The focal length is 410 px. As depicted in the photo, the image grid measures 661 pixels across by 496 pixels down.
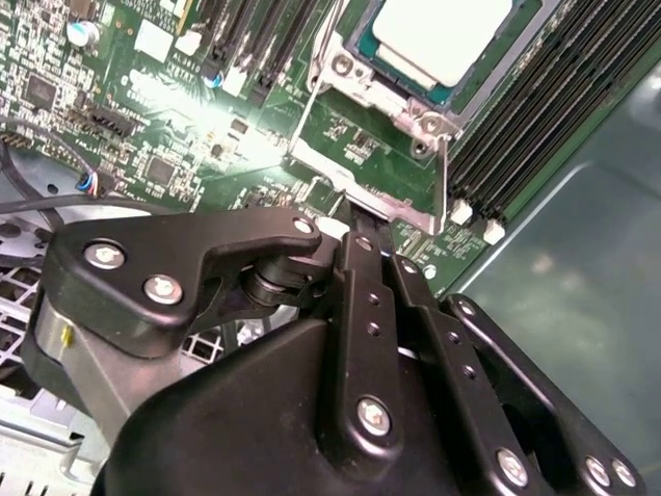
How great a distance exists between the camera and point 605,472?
0.080m

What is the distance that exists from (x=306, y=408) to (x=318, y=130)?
0.145m

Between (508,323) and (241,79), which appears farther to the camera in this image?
(508,323)

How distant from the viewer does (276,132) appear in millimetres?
188

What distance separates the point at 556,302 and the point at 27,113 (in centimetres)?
24.4

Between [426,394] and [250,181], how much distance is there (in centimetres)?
14.4

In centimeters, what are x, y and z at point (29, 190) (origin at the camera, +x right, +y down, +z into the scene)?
(-14.4, -2.7, 19.4)

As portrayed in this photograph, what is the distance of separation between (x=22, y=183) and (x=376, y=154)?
6.70 inches

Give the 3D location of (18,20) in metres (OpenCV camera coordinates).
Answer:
(-0.126, -0.092, 0.164)

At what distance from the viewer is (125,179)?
199 millimetres

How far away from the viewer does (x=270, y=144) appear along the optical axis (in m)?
0.191

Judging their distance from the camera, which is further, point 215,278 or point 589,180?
point 589,180

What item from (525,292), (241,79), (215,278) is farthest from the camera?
(525,292)

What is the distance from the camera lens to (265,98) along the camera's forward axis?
180mm

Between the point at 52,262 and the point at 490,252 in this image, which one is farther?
the point at 490,252

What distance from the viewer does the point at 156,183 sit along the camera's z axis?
201 mm

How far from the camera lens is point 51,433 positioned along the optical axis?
0.172 m

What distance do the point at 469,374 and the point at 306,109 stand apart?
0.135m

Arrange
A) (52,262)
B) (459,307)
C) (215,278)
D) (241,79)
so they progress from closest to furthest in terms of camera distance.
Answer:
(52,262)
(215,278)
(459,307)
(241,79)

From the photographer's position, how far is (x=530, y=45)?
0.554 ft

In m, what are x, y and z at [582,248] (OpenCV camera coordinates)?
(0.103, 0.000, 0.168)

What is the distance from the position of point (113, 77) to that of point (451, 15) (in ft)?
0.466

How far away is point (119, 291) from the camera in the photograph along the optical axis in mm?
65
